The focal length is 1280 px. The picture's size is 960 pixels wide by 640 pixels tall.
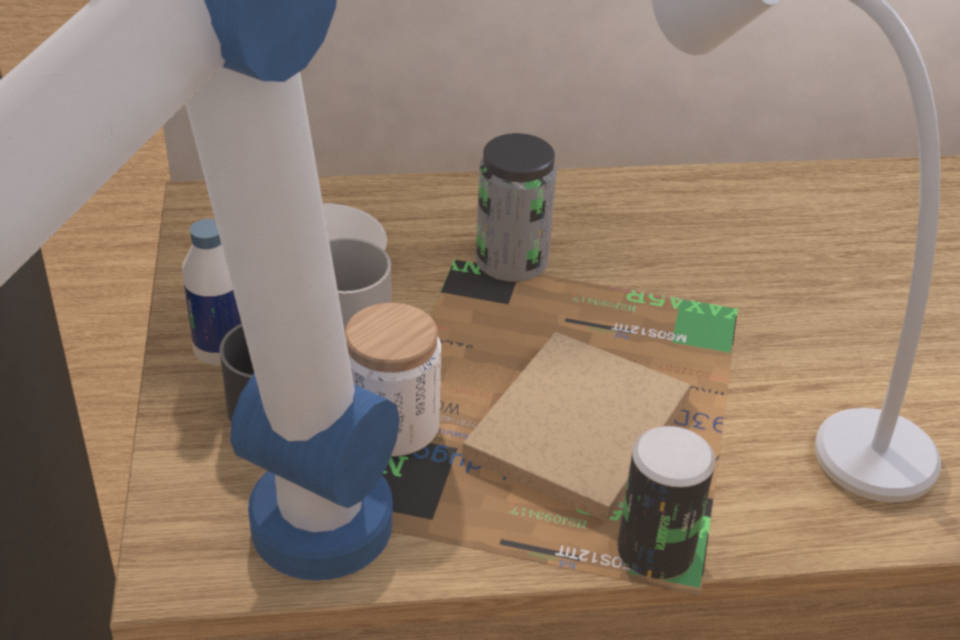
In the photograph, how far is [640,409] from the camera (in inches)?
47.14

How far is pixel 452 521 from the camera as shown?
1109 millimetres

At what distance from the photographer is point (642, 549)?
104.7 centimetres

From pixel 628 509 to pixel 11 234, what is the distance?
0.589 metres

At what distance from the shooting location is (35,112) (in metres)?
0.615

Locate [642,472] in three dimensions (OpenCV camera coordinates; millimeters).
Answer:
(127, 120, 1001)

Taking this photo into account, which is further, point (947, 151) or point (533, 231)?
point (947, 151)

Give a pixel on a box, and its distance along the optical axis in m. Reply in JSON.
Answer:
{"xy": [575, 423], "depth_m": 1.180}

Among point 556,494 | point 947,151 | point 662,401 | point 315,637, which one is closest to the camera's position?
point 556,494

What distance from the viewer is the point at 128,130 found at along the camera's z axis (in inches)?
25.46

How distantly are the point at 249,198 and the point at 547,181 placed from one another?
1.809 feet

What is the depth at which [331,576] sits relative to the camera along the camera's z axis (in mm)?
1049

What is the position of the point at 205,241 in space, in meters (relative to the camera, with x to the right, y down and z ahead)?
(-0.252, -0.072, 1.173)

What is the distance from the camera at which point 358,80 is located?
156.6 centimetres

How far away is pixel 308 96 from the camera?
5.158ft

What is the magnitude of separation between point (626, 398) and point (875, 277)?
375mm

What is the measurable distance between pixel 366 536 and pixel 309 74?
0.704m

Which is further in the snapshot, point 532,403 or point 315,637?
point 315,637
